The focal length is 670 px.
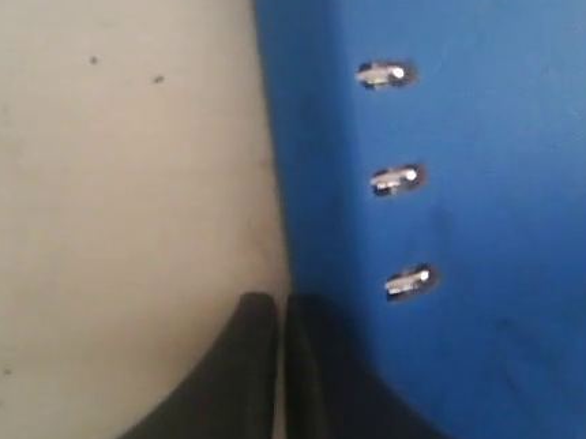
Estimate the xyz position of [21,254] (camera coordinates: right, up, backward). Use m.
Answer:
(-0.043, -0.005, -0.107)

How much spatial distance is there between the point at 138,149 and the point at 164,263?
2.1cm

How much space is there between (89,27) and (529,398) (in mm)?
111

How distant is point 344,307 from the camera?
11.8 cm

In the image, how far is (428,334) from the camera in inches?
4.80

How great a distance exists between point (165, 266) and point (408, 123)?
5.0 centimetres

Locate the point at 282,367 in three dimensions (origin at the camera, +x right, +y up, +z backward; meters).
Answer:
(-0.002, -0.025, -0.116)

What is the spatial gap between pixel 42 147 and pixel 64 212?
11 mm

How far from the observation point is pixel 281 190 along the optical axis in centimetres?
12.9

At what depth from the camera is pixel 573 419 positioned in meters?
0.149

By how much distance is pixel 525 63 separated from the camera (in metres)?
0.136

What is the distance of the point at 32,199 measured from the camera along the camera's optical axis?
0.355 ft

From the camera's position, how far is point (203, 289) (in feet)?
0.403

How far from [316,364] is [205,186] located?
0.046m

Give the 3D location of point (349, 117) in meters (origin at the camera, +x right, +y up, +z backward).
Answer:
(0.009, 0.017, -0.111)

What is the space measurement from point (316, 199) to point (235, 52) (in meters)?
0.033

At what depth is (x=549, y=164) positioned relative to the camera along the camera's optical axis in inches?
5.60

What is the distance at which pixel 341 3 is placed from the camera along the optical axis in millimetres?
109
